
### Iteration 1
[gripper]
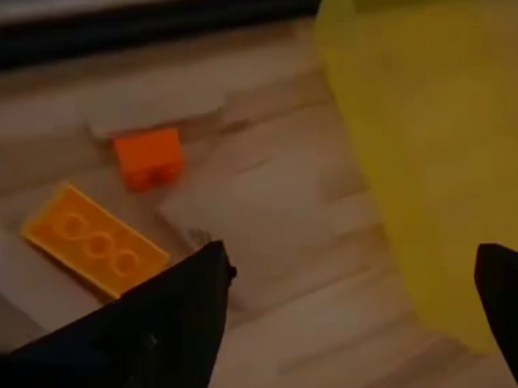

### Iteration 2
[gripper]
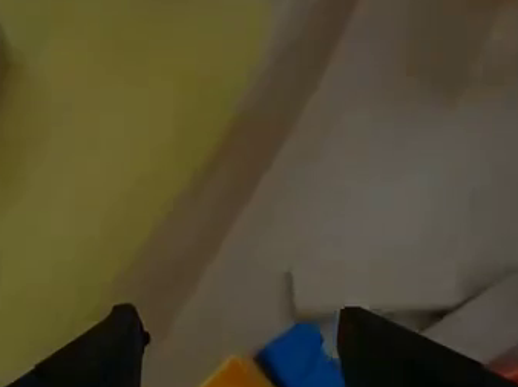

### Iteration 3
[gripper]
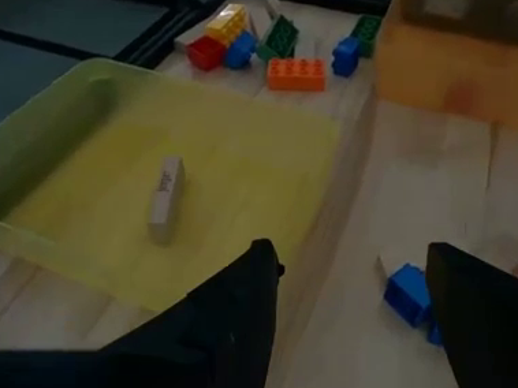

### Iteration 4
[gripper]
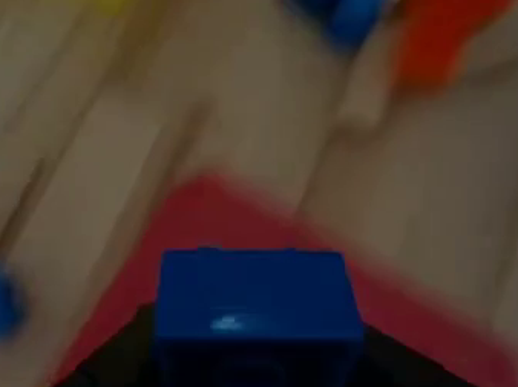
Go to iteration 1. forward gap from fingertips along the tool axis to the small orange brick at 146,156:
12.5 cm
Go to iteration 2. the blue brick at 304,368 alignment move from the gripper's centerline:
right 3.0 cm, down 5.6 cm
